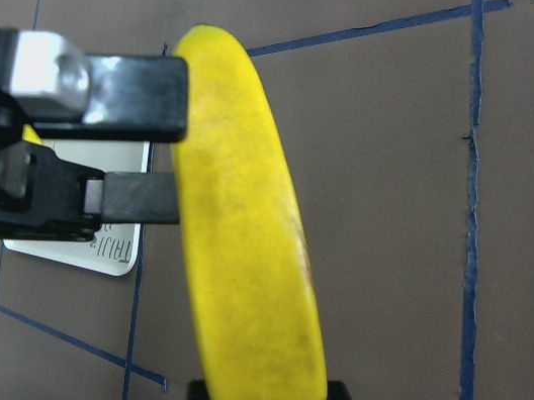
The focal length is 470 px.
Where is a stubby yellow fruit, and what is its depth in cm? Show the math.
Pixel: (246, 254)
Opposite edges: (181, 224), (297, 206)
Apparent size = sqrt((297 - 181)^2 + (224 - 206)^2) = 117 px
Real size ≈ 3.4 cm
Distance = focal length * real size / apparent size = 470 * 3.4 / 117 = 13.7 cm
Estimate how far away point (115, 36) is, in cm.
74.5
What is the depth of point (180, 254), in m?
0.581
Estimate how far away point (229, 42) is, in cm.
15.5
